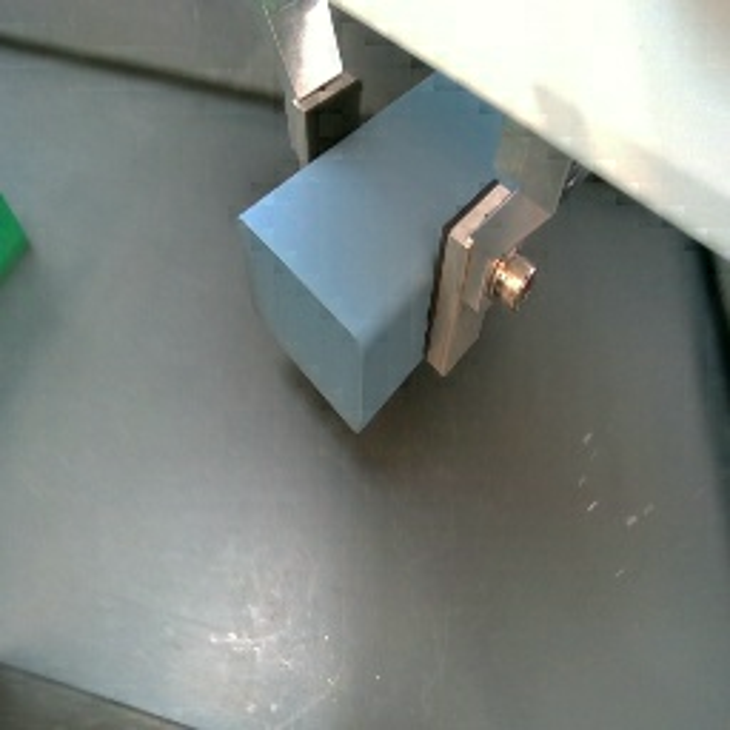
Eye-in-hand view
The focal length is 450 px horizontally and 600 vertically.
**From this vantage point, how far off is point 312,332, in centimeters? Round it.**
around 13 centimeters

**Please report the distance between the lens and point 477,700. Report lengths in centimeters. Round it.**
around 12 centimeters

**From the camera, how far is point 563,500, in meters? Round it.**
around 0.15 meters

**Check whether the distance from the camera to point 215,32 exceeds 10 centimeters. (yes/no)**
yes

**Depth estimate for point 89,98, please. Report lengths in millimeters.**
around 237 millimeters

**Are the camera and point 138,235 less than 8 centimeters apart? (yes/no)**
no

